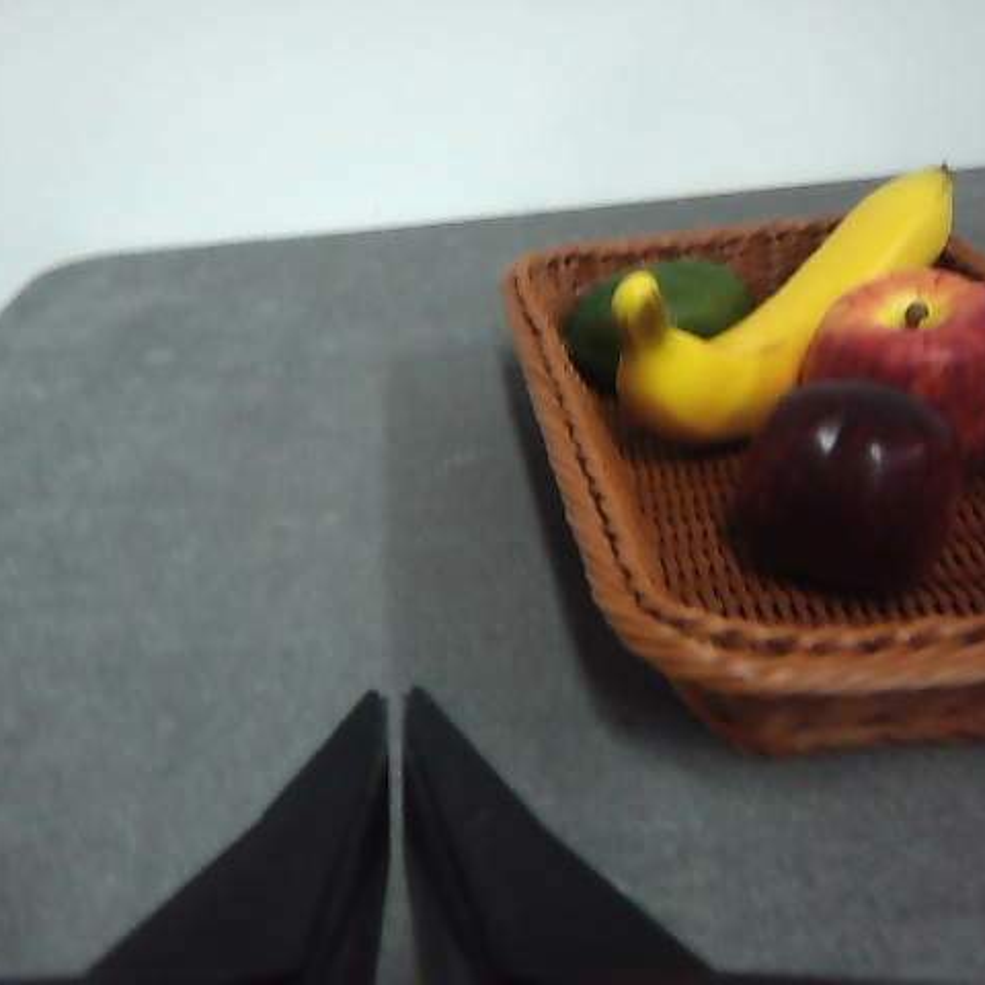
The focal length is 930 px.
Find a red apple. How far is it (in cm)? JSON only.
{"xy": [854, 473], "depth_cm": 26.2}
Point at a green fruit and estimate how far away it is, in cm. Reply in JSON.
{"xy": [706, 298], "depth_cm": 39.2}
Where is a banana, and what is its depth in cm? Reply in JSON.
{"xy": [702, 390], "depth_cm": 33.4}
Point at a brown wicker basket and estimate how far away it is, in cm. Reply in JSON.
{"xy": [795, 672], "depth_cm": 20.5}
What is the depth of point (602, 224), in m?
0.668
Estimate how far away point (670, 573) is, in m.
0.312
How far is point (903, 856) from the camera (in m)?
0.229
